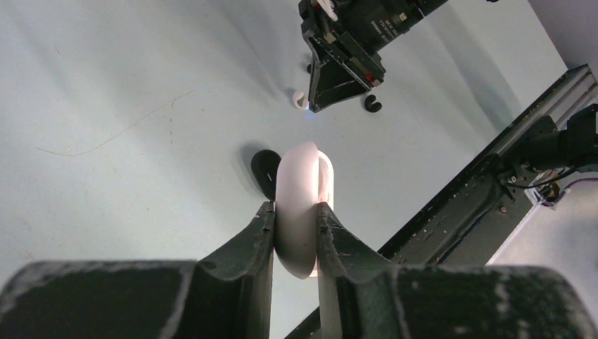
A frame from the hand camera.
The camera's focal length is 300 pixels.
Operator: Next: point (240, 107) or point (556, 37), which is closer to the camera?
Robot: point (240, 107)
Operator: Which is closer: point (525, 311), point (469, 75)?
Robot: point (525, 311)
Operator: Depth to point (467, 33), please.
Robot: 559 millimetres
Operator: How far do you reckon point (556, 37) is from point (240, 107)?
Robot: 746 millimetres
